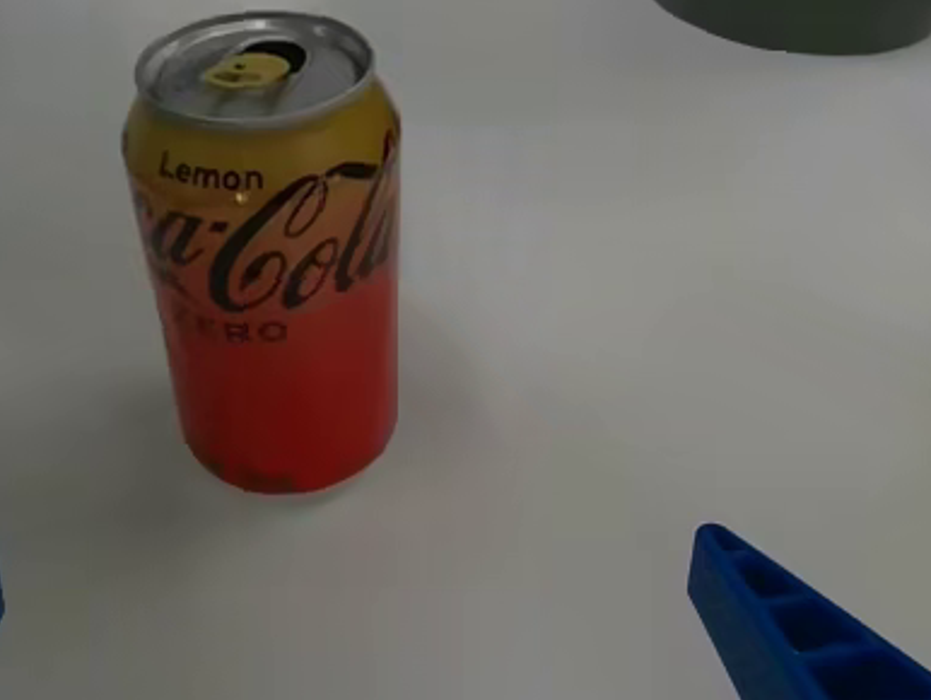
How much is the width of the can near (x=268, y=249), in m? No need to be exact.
0.06 m
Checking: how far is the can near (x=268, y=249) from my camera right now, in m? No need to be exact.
0.21 m
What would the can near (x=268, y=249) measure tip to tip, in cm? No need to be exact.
13 cm
